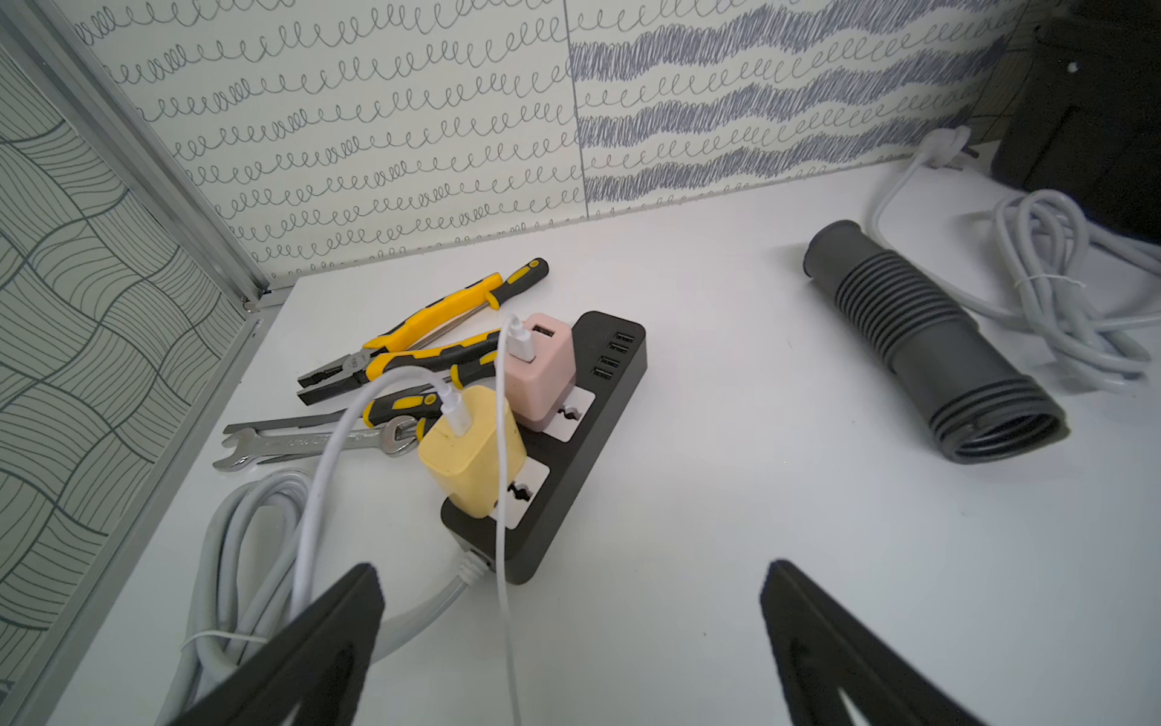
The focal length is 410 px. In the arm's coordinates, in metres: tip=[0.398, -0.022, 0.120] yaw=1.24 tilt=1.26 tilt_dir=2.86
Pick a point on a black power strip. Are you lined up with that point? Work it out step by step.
Black power strip: at (606, 339)
Spot straight below the gripper: (613, 678)
Offset right in the image ~ 0.011 m
Offset up in the image ~ 0.163 m
Image right, in the arm's axes = (cos(yaw), sin(yaw)) = (cos(1.24), sin(1.24)) = (0.325, 0.946)
Image up, in the arm's axes = (-sin(yaw), cos(yaw)) = (-0.946, 0.325)
Move = offset right * image right + offset up * image up = 0.011 * (0.325, 0.946) + 0.163 * (-0.946, 0.325) = (-0.151, 0.063) m
Target = tip + move = (0.398, -0.022) + (-0.151, 0.063) = (0.247, 0.041) m
Distance to move = sqrt((-0.151)**2 + 0.063**2) = 0.164 m
Lined up (within 0.02 m)? 0.164 >= 0.02, so no
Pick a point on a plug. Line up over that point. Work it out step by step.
Plug: at (542, 376)
Spot straight below the gripper: (613, 678)
Offset right in the image ~ -0.021 m
Offset up in the image ~ 0.101 m
Image right, in the arm's axes = (cos(yaw), sin(yaw)) = (cos(1.24), sin(1.24)) = (0.325, 0.946)
Image up, in the arm's axes = (-sin(yaw), cos(yaw)) = (-0.946, 0.325)
Move = offset right * image right + offset up * image up = -0.021 * (0.325, 0.946) + 0.101 * (-0.946, 0.325) = (-0.102, 0.013) m
Target = tip + move = (0.398, -0.022) + (-0.102, 0.013) = (0.296, -0.009) m
Distance to move = sqrt((-0.102)**2 + 0.013**2) = 0.103 m
Lined up before moving (within 0.02 m)? 0.103 >= 0.02, so no
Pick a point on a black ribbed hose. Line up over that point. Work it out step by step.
Black ribbed hose: at (993, 417)
Spot straight below the gripper: (613, 678)
Offset right in the image ~ 0.186 m
Offset up in the image ~ 0.081 m
Image right, in the arm's axes = (cos(yaw), sin(yaw)) = (cos(1.24), sin(1.24)) = (0.325, 0.946)
Image up, in the arm's axes = (-sin(yaw), cos(yaw)) = (-0.946, 0.325)
Move = offset right * image right + offset up * image up = 0.186 * (0.325, 0.946) + 0.081 * (-0.946, 0.325) = (-0.016, 0.202) m
Target = tip + move = (0.398, -0.022) + (-0.016, 0.202) = (0.382, 0.180) m
Distance to move = sqrt((-0.016)**2 + 0.202**2) = 0.203 m
Lined up before moving (within 0.02 m)? 0.203 >= 0.02, so no
